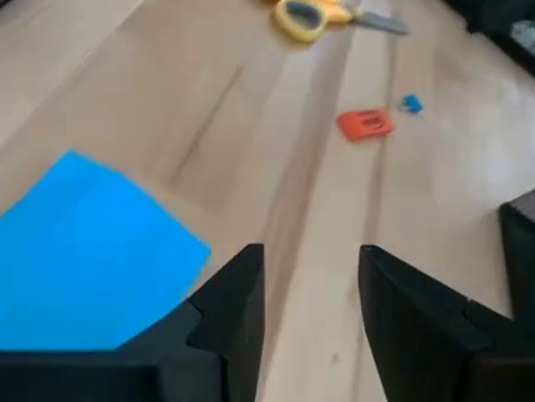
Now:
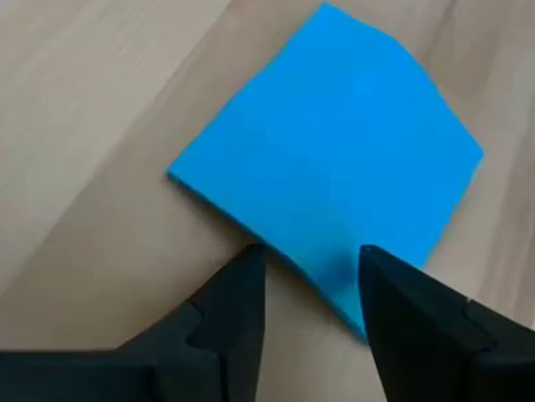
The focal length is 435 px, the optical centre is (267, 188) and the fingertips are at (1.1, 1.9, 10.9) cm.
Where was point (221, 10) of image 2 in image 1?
out of view
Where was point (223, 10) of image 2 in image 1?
out of view
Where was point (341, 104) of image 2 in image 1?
[79, 230]
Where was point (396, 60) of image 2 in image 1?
[128, 190]
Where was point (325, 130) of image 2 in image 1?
[62, 252]
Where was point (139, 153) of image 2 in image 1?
out of view
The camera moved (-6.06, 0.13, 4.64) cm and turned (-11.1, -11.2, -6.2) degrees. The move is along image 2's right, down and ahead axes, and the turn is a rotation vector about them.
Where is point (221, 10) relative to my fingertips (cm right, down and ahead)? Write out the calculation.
Match in image 1: out of view, so can't triangulate
Estimated depth ≈ 13.3 cm
Right of the camera = (x − centre x) × depth ÷ focal length = (221 − 267) × 13.3 ÷ 435 = -1.4 cm
Down from the camera = (y − centre y) × depth ÷ focal length = (10 − 188) × 13.3 ÷ 435 = -5.4 cm
Offset = (right, down, depth) − fingertips = (-1.4, -5.4, 13.3) − (1.1, 1.9, 10.9) = (-2.5, -7.3, 2.4) cm
Between the fingers? no
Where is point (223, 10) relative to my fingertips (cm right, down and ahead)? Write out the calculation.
Match in image 1: out of view, so can't triangulate
Estimated depth ≈ 13.3 cm
Right of the camera = (x − centre x) × depth ÷ focal length = (223 − 267) × 13.3 ÷ 435 = -1.3 cm
Down from the camera = (y − centre y) × depth ÷ focal length = (10 − 188) × 13.3 ÷ 435 = -5.4 cm
Offset = (right, down, depth) − fingertips = (-1.3, -5.4, 13.3) − (1.1, 1.9, 10.9) = (-2.4, -7.3, 2.4) cm
Between the fingers? no
